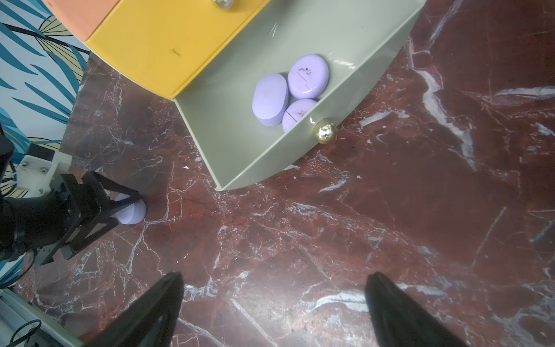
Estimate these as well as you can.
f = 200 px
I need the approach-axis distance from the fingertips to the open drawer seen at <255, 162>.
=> ~3.7 in
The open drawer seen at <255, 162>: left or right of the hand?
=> left
